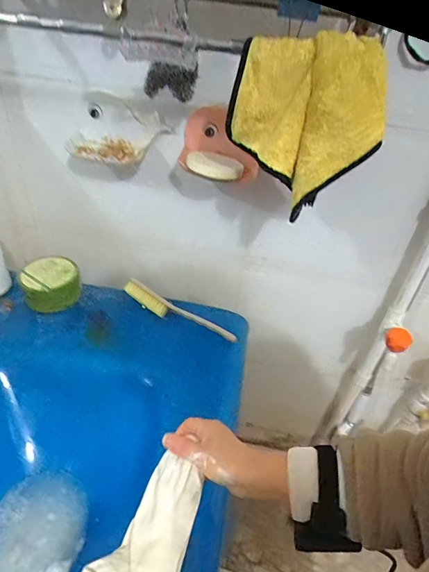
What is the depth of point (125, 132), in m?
0.60
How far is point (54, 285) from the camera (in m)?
0.69
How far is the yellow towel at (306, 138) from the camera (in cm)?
46.9
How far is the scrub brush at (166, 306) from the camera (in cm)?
70.7
